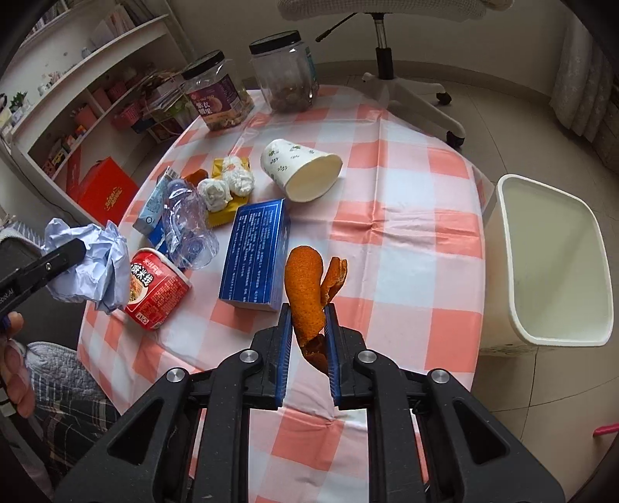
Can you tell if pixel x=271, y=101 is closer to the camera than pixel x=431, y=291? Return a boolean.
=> False
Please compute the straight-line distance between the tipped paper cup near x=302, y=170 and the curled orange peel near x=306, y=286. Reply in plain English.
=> approx 167 millimeters
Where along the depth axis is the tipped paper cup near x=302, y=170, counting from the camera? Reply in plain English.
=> Approximately 245 millimeters.
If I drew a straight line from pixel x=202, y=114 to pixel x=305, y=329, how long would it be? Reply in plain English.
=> They're about 516 millimeters apart.
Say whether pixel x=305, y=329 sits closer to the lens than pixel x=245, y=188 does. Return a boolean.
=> True
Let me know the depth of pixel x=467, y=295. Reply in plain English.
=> About 191 millimeters from the camera.
